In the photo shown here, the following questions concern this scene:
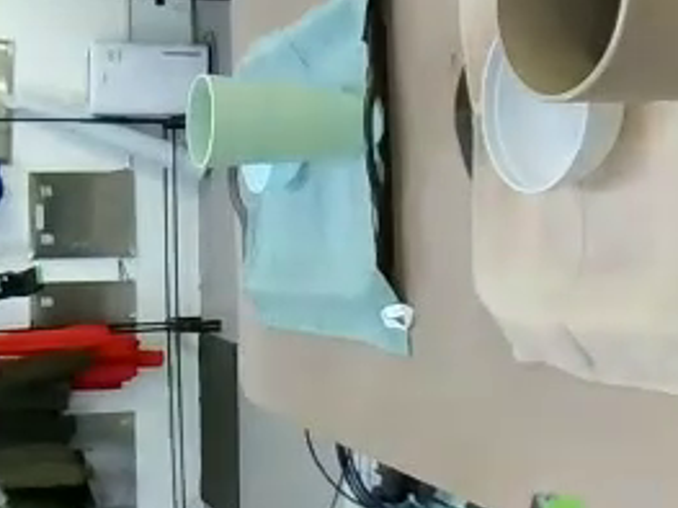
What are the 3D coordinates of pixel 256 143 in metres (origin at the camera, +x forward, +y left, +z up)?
(0.835, 0.073, 0.100)

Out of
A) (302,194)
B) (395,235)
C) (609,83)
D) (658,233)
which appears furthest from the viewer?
(302,194)

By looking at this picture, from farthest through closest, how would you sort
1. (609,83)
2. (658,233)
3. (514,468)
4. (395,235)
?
1. (395,235)
2. (514,468)
3. (658,233)
4. (609,83)

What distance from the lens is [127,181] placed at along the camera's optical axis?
4.302 m

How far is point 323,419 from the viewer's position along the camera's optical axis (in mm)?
1016

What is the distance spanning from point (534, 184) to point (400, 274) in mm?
296

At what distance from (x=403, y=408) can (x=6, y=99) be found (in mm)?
3655

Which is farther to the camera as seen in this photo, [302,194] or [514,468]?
[302,194]

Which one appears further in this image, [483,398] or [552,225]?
[483,398]

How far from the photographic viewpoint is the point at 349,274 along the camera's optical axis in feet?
2.989

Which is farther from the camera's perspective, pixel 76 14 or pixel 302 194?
pixel 76 14

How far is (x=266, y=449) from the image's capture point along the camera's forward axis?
377.7 centimetres

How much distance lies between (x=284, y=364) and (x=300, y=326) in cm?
9.1

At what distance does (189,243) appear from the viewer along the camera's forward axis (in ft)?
14.610

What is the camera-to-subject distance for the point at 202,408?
448.7cm

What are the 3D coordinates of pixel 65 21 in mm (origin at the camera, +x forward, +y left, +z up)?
(4154, 1265, 1090)

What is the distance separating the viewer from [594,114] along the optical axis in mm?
539

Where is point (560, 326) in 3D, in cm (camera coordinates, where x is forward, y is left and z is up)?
(59.4, -14.4, -4.6)

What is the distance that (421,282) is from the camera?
2.645ft

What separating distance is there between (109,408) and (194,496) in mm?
620

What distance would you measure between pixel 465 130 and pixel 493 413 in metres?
0.217

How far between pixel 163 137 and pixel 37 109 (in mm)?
630

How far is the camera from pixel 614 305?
1.793 feet
